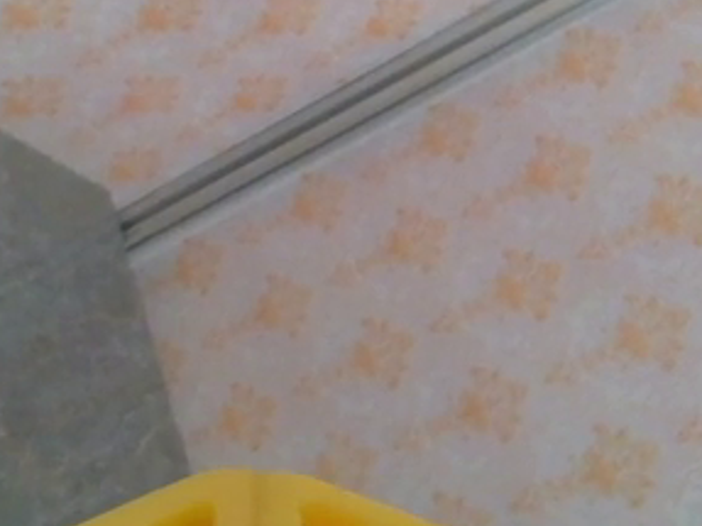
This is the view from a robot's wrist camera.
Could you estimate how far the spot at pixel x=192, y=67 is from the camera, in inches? It's roughly 28.3 in from the lens.
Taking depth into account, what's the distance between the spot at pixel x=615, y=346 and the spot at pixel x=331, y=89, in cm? 30.4 cm
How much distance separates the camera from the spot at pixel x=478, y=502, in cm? That's 72.0 cm.
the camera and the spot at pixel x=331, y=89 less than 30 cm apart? No
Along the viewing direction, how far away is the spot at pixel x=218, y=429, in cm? 80.3 cm, roughly.
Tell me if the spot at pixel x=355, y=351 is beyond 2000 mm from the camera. No
